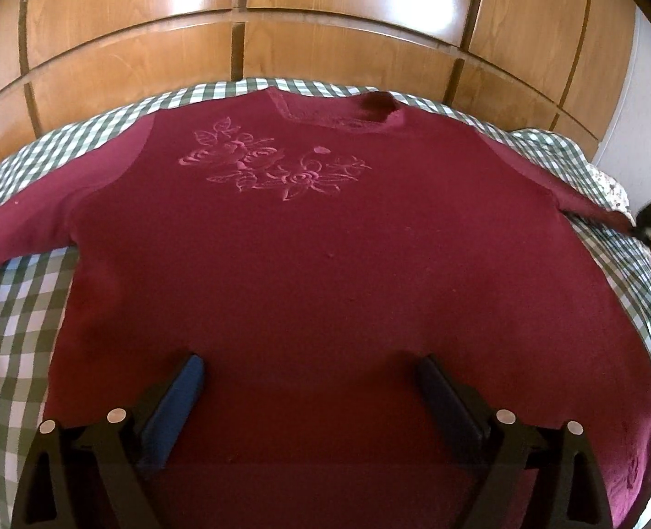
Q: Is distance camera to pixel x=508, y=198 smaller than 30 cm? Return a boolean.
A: True
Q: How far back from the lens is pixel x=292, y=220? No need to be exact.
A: 15 cm or so.
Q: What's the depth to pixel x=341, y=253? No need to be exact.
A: Roughly 14 cm.
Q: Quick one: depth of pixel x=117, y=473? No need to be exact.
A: Approximately 4 cm.
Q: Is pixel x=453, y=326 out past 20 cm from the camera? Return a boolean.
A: False
